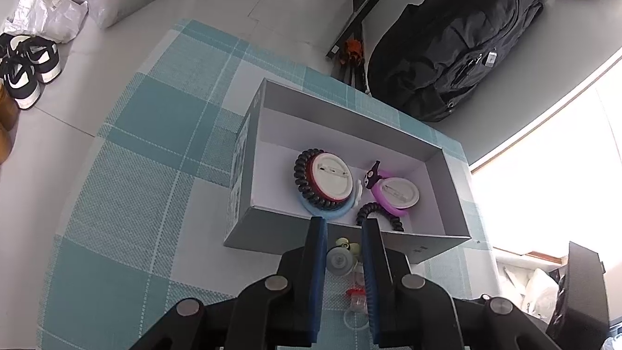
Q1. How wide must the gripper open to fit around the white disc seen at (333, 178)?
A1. A grasp on the white disc seen at (333, 178) requires a jaw opening of about 0.042 m.

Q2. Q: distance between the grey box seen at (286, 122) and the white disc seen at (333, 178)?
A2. Between the grey box seen at (286, 122) and the white disc seen at (333, 178), the distance is 0.058 m.

